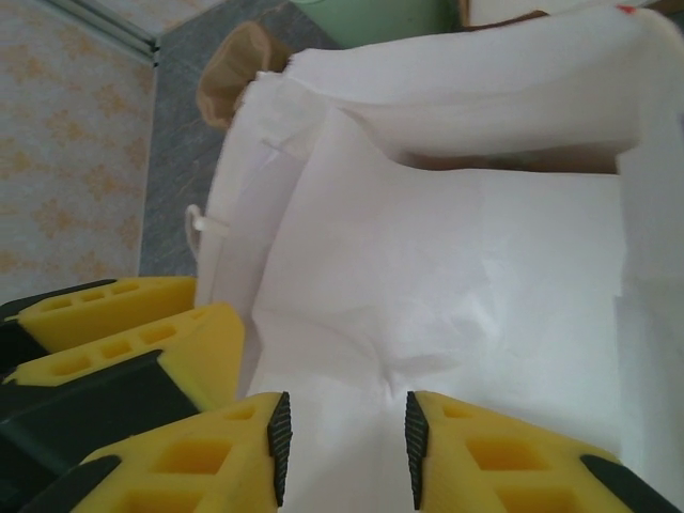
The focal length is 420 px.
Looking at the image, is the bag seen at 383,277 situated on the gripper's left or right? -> Right
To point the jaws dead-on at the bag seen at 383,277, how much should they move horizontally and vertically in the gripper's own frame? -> Right by 0.019 meters, down by 0.038 meters
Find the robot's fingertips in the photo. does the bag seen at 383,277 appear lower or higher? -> Higher
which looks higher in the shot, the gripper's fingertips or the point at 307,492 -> The gripper's fingertips
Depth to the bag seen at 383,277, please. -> Approx. 0.225 meters
